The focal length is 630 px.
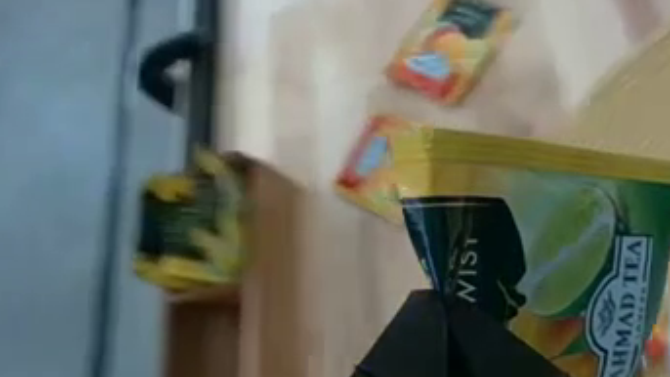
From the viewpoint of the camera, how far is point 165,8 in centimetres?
216.5

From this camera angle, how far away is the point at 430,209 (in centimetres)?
10.2

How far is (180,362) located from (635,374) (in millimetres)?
335

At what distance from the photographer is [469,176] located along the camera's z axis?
106 mm

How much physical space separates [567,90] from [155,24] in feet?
6.53

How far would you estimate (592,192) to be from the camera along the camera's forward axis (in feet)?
0.39

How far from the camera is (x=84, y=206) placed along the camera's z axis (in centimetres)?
201.8

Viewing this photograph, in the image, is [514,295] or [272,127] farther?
[272,127]

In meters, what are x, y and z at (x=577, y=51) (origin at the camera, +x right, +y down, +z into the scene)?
(0.148, -0.084, 0.377)

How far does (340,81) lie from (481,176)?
37.6 centimetres

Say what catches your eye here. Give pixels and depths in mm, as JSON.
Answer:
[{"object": "green sachet", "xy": [545, 270], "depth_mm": 114}]

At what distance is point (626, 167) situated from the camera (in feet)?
0.41

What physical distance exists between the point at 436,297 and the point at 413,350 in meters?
0.02

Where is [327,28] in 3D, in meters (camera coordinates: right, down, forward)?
(-0.005, -0.125, 0.502)

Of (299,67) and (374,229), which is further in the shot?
(299,67)

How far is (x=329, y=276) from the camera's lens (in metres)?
0.41

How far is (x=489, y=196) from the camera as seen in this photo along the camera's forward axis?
10.7 centimetres

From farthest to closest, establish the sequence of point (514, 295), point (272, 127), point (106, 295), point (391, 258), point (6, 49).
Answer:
1. point (6, 49)
2. point (106, 295)
3. point (272, 127)
4. point (391, 258)
5. point (514, 295)
